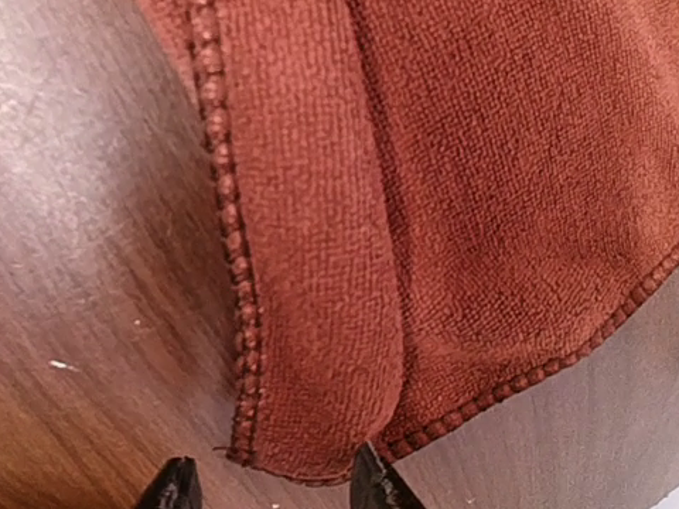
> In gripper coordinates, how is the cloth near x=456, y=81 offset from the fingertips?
Right by 3.3 centimeters, up by 7.8 centimeters, forward by 2.3 centimeters
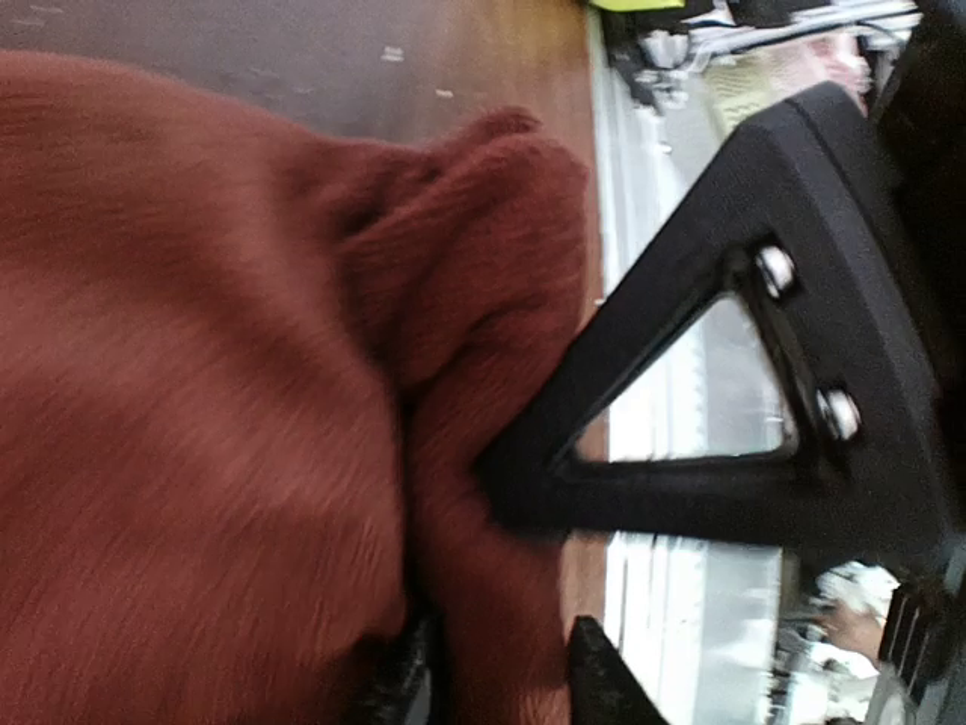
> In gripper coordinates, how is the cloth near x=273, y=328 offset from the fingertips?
Left by 3.3 centimeters, up by 6.5 centimeters, forward by 0.2 centimeters
